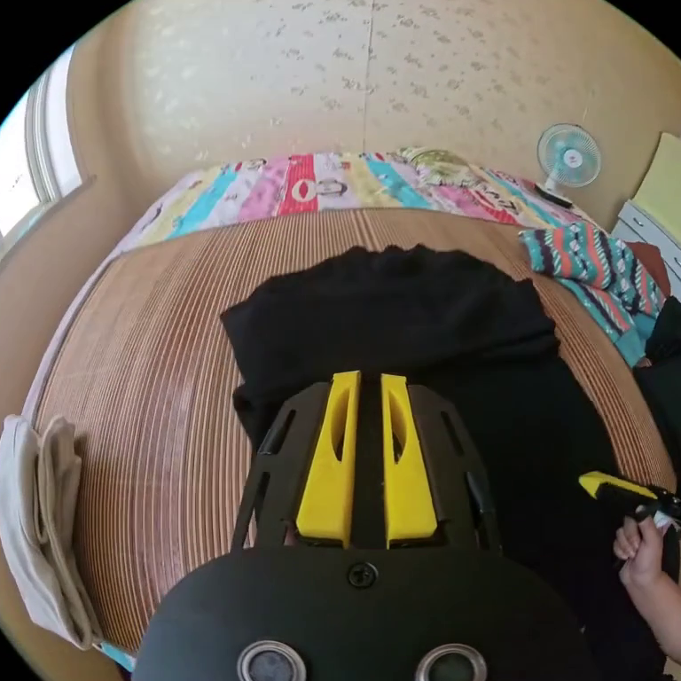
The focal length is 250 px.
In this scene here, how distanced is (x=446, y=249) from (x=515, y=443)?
0.486 m

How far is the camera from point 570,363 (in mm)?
355

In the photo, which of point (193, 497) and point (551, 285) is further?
point (551, 285)

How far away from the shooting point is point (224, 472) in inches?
10.71

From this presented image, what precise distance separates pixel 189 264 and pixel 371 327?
0.512m

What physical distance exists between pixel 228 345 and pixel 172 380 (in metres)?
0.110

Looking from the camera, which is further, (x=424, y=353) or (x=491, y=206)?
(x=491, y=206)

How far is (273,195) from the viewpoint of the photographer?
0.862 meters

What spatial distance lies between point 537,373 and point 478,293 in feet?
0.582

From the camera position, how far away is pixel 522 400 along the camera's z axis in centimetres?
30.0

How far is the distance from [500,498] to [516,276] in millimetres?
533

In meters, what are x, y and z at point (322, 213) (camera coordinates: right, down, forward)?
(-0.062, -0.381, 0.715)

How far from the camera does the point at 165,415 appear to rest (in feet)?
1.056

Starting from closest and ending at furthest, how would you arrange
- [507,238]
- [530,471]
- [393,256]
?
[530,471], [393,256], [507,238]

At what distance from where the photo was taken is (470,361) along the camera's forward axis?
336mm

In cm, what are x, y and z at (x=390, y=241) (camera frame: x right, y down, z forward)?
(11.7, -24.6, 59.3)

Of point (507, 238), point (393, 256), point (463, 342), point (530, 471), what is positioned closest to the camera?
point (530, 471)

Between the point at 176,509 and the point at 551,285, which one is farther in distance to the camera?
the point at 551,285

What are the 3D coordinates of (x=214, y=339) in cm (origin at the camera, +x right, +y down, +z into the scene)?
(-21.8, -0.8, 41.0)

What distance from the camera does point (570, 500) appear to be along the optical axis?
198 millimetres

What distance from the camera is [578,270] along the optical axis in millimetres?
483

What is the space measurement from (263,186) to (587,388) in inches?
48.96

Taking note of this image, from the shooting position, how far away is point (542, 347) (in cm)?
33.8
